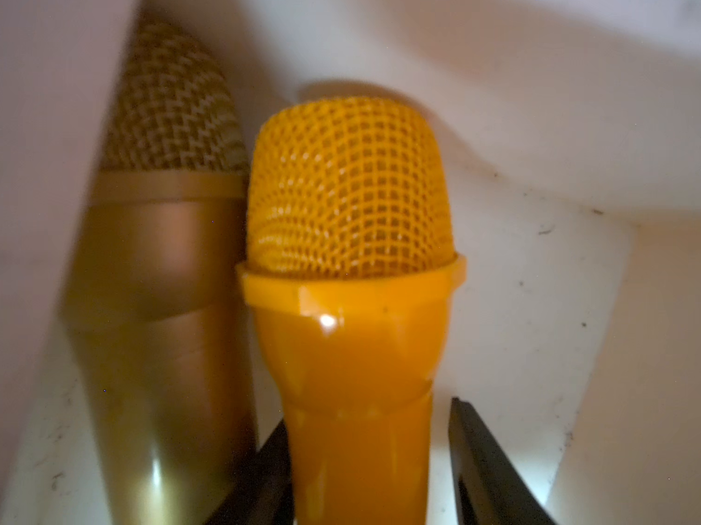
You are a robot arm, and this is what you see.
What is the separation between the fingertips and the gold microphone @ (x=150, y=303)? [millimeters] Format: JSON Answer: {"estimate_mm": 69}
